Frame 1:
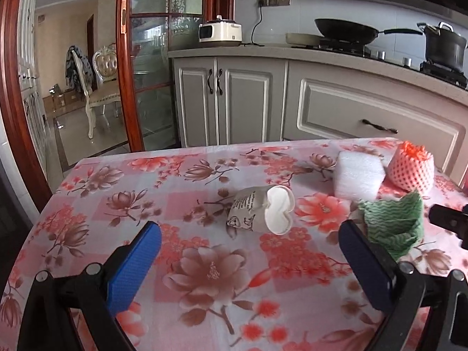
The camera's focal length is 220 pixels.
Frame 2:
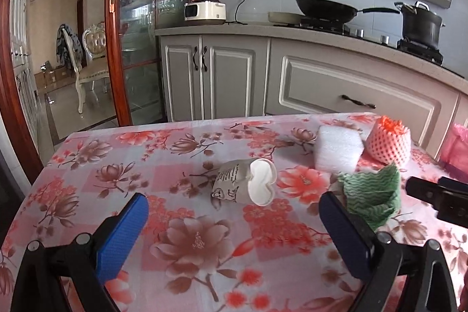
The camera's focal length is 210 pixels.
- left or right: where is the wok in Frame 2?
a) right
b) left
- a
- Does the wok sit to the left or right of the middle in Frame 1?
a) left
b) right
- b
